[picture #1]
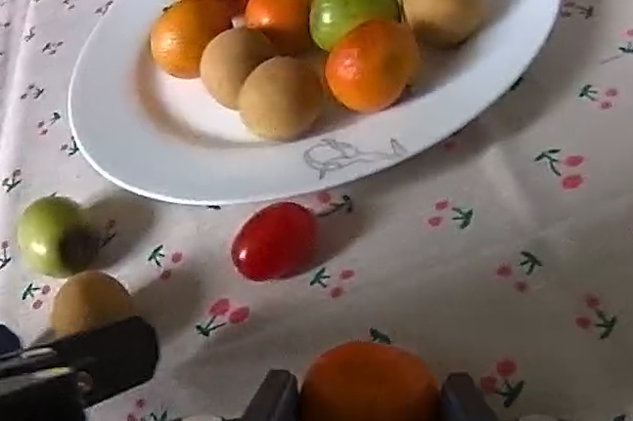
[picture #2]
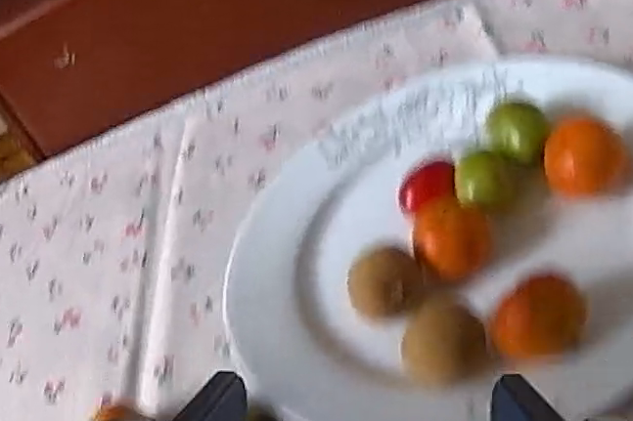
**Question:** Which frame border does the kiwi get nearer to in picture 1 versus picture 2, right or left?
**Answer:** left

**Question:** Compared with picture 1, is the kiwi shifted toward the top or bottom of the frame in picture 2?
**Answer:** bottom

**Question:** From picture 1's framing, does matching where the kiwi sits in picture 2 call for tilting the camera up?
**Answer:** yes

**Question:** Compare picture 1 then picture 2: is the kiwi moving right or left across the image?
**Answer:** right

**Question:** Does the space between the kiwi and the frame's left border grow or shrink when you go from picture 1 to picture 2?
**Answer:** grow

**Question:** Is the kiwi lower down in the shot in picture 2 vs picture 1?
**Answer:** yes

